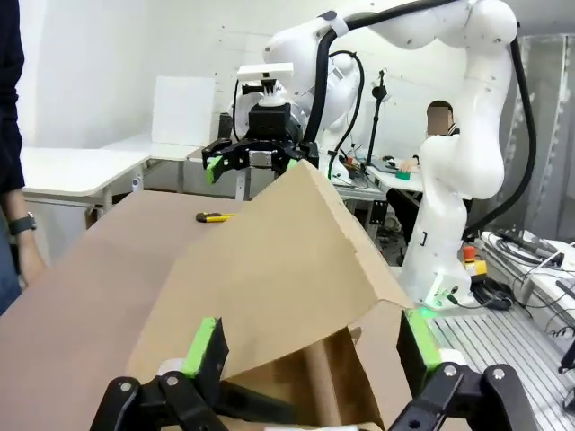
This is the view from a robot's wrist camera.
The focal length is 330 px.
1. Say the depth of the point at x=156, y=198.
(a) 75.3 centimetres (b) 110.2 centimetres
a
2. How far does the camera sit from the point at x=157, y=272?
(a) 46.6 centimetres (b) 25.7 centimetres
a
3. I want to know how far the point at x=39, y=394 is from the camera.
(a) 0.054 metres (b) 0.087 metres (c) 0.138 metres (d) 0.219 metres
d
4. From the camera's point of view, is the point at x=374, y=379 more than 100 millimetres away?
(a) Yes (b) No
a
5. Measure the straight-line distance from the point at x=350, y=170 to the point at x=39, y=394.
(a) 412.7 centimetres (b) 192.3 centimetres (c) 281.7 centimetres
b
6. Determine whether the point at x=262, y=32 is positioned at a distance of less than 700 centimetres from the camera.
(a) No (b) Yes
b
